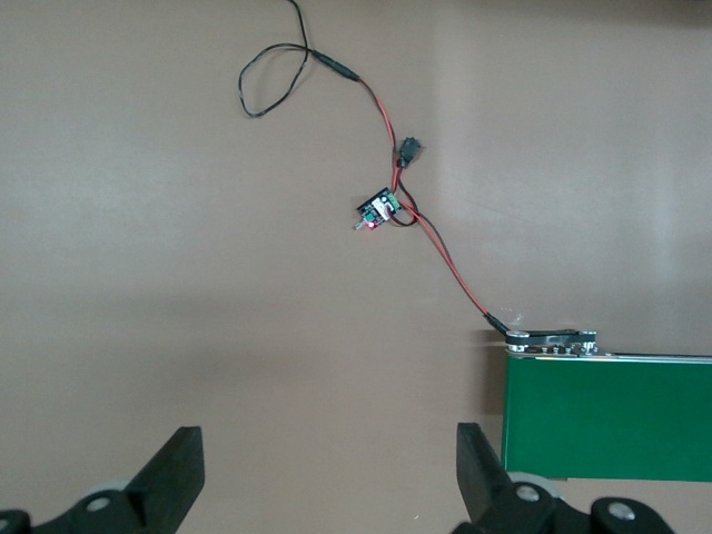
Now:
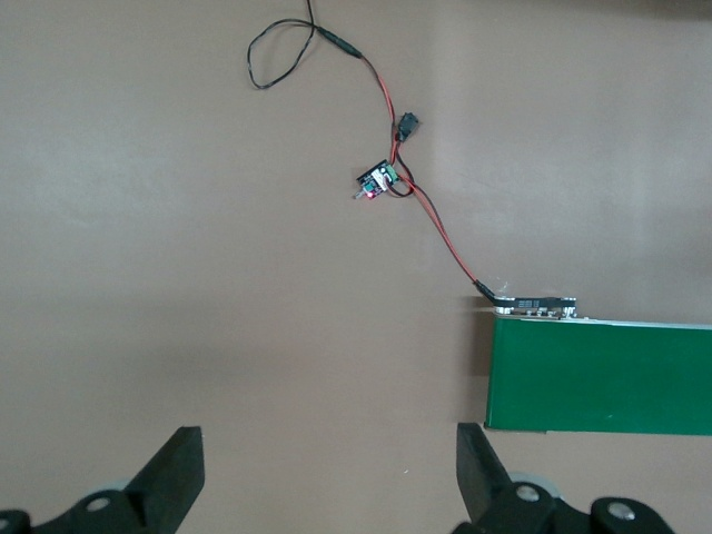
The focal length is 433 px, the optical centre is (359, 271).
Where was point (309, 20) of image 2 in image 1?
[303, 44]
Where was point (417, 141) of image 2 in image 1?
[420, 167]
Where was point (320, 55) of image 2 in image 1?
[316, 79]
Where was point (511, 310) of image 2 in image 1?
[525, 348]
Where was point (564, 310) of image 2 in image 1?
[583, 345]
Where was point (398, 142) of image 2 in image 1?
[400, 169]
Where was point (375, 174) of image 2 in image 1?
[376, 203]
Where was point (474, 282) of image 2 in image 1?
[485, 314]
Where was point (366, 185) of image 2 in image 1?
[367, 215]
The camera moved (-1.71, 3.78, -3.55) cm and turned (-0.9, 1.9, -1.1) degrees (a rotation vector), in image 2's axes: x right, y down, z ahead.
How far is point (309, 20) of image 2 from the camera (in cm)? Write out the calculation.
Same point in image 1: (303, 44)
Lens distortion: small
Corrected for the turn = (303, 44) rotated by (0.9, -1.9, 1.1) degrees = (292, 33)
Disparity in x = 292 − 309 = -17 px
Pixels from centre = 292 − 359 = -67 px
Depth = (focal length × move right − pixels from centre × move ahead) ÷ disparity = (433 × (-1.71) − (-67) × (-3.55)) ÷ (-17) = (-740.43 − 237.85) ÷ (-17) = -978.28 ÷ (-17) = 57.5 cm
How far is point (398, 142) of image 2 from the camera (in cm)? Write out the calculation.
Same point in image 1: (400, 169)
Lens distortion: small
Corrected for the turn = (400, 169) rotated by (0.9, -1.9, 1.1) degrees = (388, 163)
Disparity in y = 163 − 142 = 21 px
Pixels from centre = 163 − 271 = -108 px
Depth = (focal length × move down − pixels from centre × move ahead) ÷ disparity = (433 × 3.78 − (-108) × (-3.55)) ÷ 21 = (1636.74 − 383.4) ÷ 21 = 1253.34 ÷ 21 = 59.7 cm
